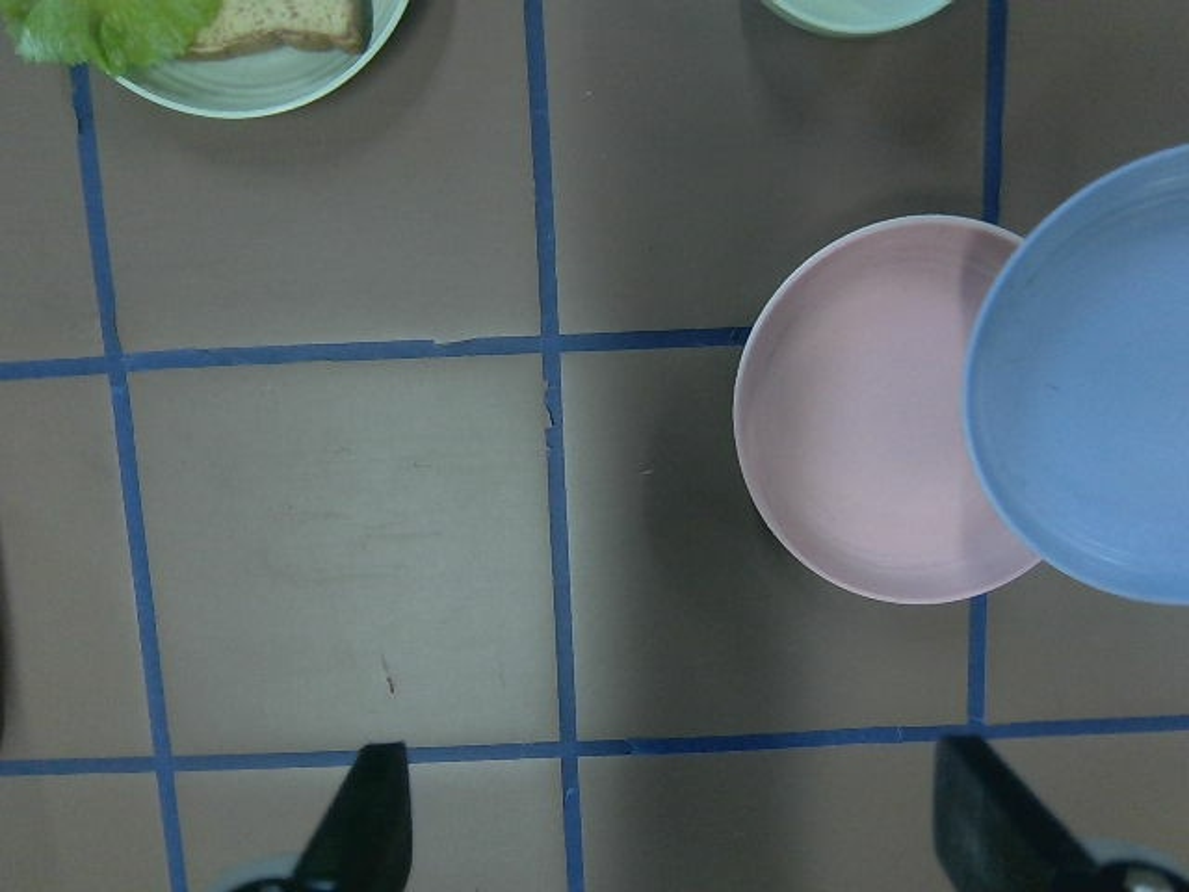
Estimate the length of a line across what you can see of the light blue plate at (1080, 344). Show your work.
True span ≈ 17.3 cm
Opposite edges: (1076, 196), (1076, 577)
Span in pixels = 577 - 196 = 381 px
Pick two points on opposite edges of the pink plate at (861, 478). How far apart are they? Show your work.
True span ≈ 19.7 cm
Opposite edges: (871, 226), (890, 601)
Span in pixels = sqrt((890 - 871)^2 + (601 - 226)^2) = 375 px
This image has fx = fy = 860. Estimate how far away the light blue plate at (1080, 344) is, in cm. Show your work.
Distance = focal length * true span / span in pixels = 860 * 17.3 / 381 = 39.0 cm
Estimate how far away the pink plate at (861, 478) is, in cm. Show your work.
Distance = focal length * true span / span in pixels = 860 * 19.7 / 375 = 45.2 cm
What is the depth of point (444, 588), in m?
0.491
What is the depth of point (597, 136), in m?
0.455
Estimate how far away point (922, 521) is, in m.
0.476
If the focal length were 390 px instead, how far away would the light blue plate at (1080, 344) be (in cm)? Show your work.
Distance = focal length * true span / span in pixels = 390 * 17.3 / 381 = 17.7 cm
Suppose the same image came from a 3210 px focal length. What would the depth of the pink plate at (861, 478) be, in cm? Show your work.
Distance = focal length * true span / span in pixels = 3210 * 19.7 / 375 = 168.6 cm
